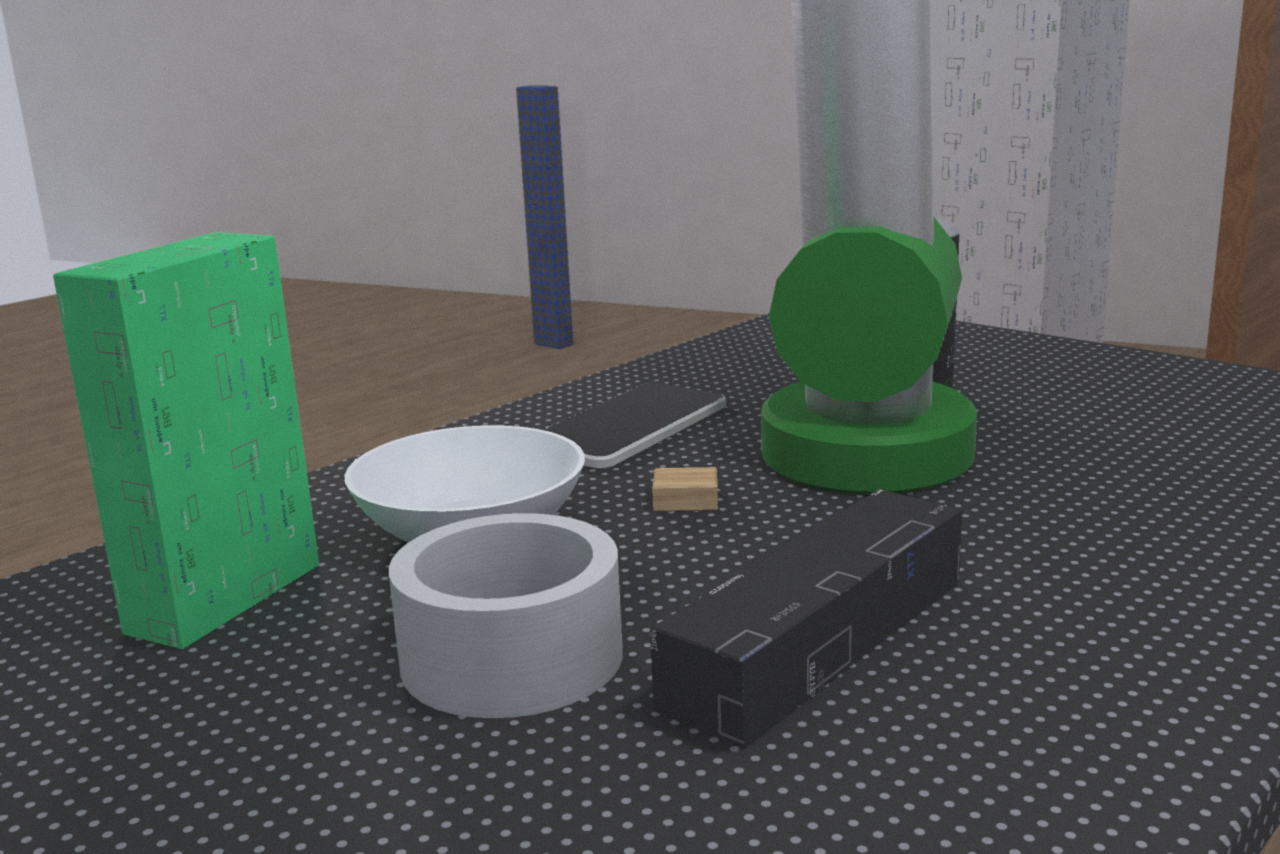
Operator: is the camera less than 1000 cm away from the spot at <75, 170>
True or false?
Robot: true
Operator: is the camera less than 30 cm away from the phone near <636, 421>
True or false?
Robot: false
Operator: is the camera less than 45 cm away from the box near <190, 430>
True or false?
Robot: false
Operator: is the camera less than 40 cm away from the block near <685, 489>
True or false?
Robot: false
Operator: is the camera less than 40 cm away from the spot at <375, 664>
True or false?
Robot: false
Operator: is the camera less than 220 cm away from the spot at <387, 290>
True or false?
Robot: false
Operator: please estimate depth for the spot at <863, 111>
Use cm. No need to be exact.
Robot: 68 cm
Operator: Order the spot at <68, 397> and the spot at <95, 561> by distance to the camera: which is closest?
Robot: the spot at <95, 561>
